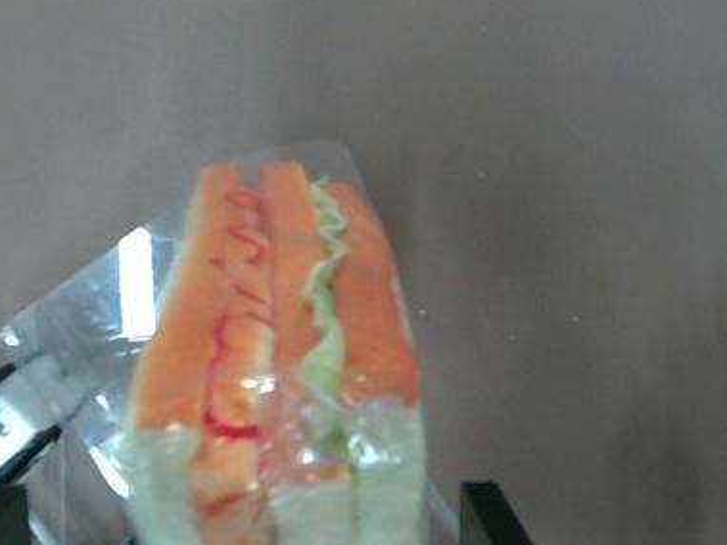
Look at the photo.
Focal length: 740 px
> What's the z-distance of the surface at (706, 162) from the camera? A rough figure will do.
39 centimeters
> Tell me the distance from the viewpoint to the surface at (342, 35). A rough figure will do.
36 centimeters
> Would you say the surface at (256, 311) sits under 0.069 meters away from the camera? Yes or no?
no
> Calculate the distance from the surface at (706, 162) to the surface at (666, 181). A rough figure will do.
2 centimeters
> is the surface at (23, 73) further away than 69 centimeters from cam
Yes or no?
no
